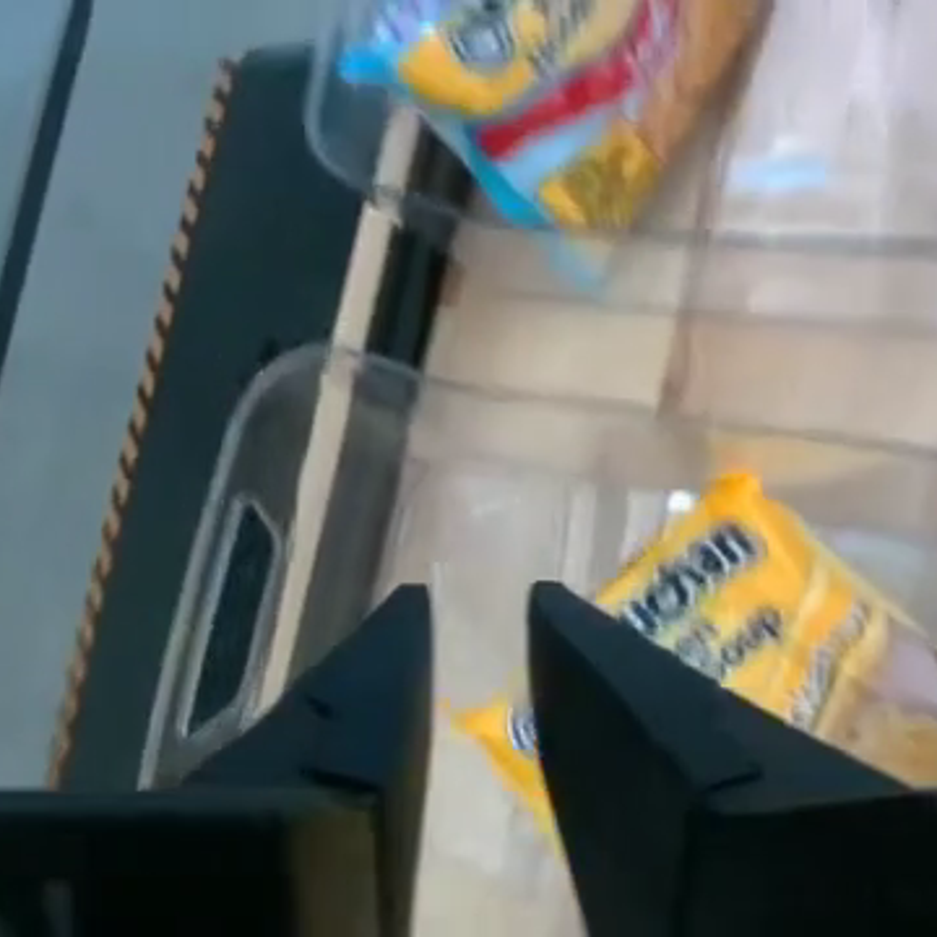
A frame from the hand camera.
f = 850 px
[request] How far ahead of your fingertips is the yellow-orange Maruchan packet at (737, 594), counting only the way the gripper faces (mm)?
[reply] It's 113 mm.
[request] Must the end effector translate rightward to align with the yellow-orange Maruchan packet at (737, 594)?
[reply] Yes.
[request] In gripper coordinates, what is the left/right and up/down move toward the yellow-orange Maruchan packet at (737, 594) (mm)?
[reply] The gripper should go 85 mm right and 55 mm down.
